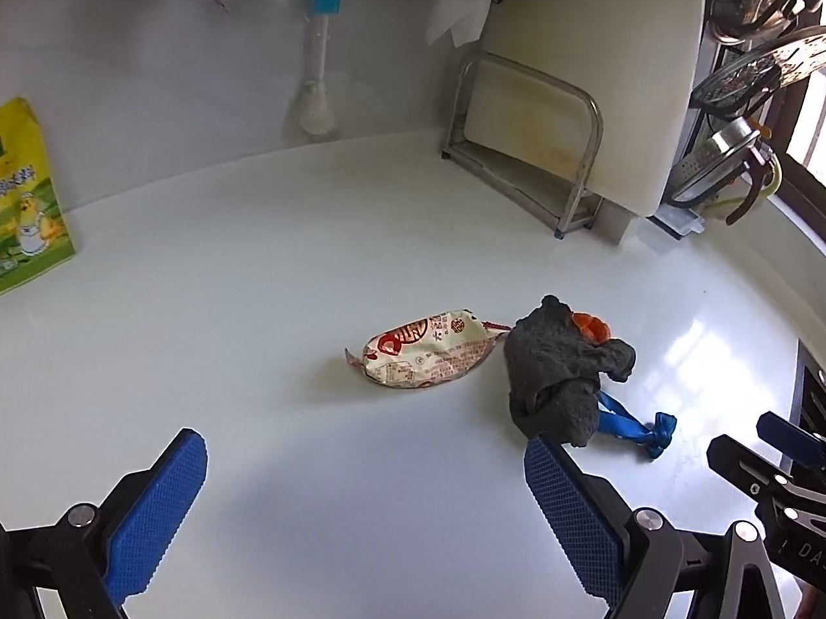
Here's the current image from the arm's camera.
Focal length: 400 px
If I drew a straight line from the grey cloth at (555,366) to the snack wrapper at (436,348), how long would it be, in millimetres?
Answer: 79 millimetres
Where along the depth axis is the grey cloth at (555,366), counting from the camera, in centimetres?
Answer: 23.3 centimetres
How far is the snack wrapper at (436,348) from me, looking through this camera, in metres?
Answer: 0.257 metres
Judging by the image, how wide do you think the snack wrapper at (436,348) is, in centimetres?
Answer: 4.4 centimetres
